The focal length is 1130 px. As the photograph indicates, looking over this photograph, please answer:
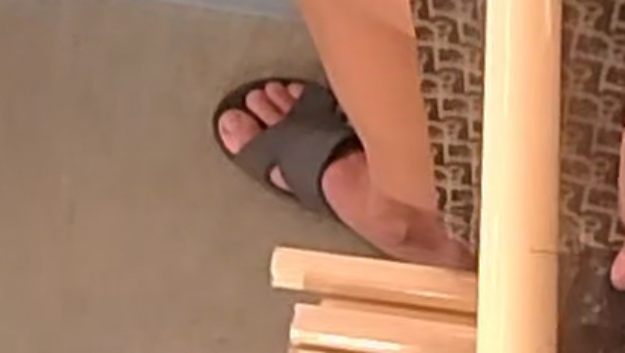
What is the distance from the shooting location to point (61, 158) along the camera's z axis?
961mm

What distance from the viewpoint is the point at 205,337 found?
2.937 feet

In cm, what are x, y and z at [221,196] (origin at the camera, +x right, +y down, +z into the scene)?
(-7.6, 1.7, 95.0)

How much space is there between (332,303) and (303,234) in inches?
6.61

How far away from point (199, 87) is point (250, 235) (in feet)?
0.462

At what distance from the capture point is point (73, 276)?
92.5 centimetres

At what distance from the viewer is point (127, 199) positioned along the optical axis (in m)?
0.955

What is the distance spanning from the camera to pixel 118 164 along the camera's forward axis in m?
0.963

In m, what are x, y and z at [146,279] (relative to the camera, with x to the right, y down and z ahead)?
(-0.135, 0.084, 0.924)

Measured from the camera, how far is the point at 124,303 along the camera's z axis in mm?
916

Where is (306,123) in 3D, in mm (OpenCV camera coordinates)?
(-4, -42, 909)

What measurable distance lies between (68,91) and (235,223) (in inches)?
7.19

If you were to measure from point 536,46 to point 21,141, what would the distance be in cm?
61.2

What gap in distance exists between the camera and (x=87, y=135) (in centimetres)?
96.7

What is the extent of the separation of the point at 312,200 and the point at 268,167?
4.4 cm

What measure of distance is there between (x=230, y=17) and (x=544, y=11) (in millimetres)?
560

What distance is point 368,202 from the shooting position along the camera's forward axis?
2.751 ft

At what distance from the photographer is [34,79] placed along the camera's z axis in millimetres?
975
